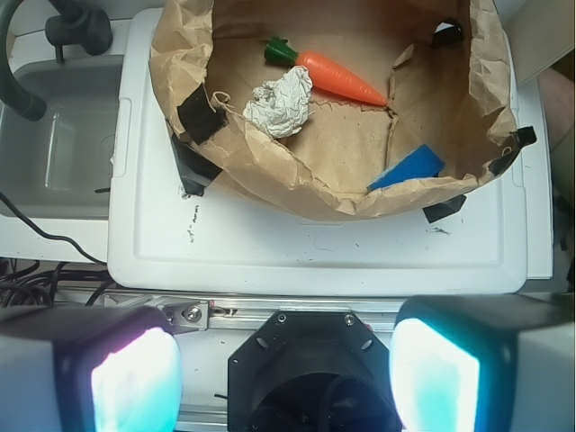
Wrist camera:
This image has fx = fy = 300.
<question>Is the grey sink nearer than 0.7 meters to the camera or not? Answer yes or no. Write 'not visible' for anything that's not in the picture.</question>
<answer>yes</answer>
